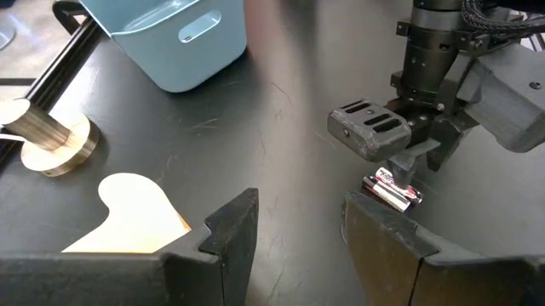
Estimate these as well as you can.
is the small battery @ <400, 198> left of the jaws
no
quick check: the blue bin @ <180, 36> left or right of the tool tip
left
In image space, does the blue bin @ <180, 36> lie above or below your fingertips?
above
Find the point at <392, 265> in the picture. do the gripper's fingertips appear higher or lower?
higher
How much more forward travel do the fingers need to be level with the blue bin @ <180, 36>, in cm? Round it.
31 cm
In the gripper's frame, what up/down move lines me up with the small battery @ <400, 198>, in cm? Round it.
down: 9 cm
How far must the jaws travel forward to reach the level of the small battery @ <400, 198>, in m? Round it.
0.16 m
